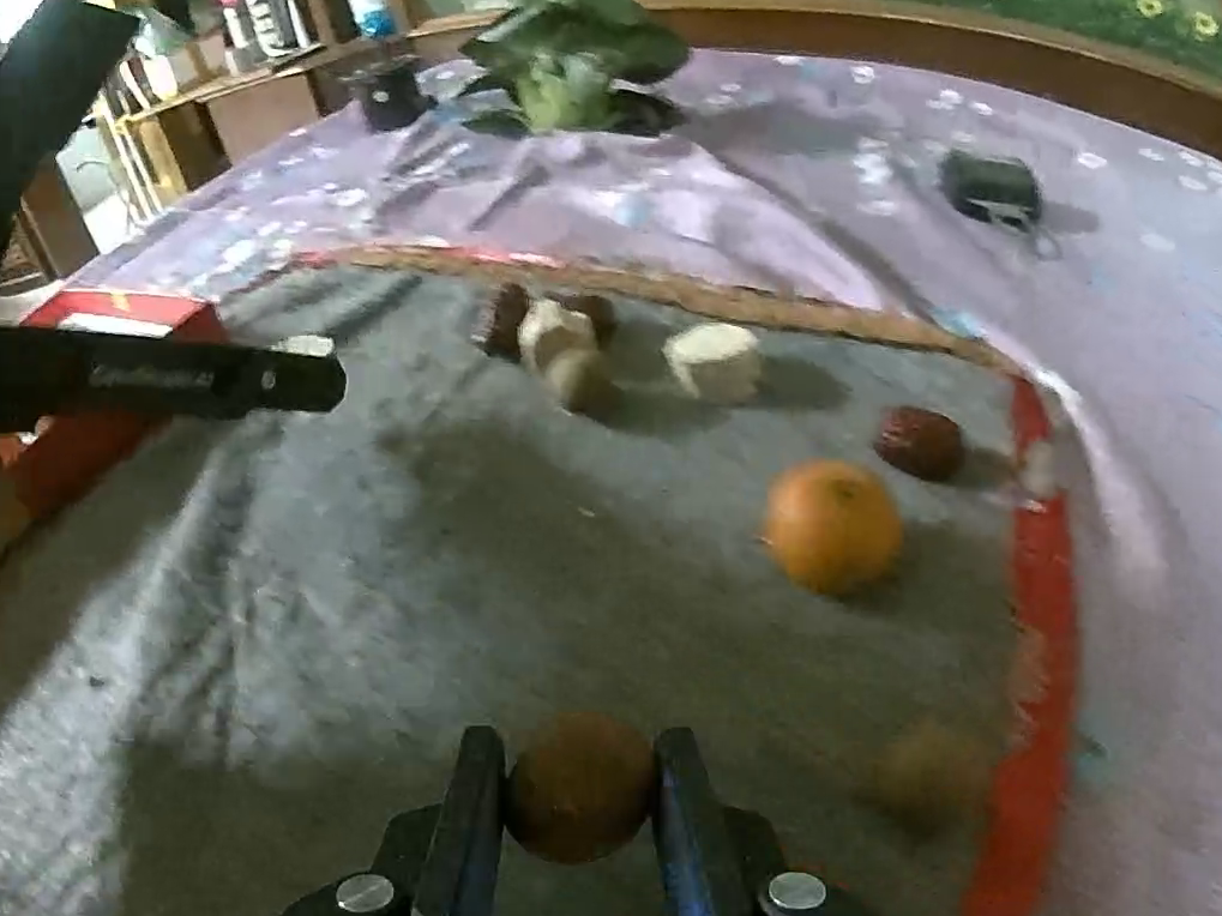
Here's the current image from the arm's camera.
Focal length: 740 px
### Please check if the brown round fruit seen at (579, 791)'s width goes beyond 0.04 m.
no

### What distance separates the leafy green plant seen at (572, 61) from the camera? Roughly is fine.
The depth is 0.38 m.

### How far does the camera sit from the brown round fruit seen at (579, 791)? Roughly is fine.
Somewhere near 0.11 m.

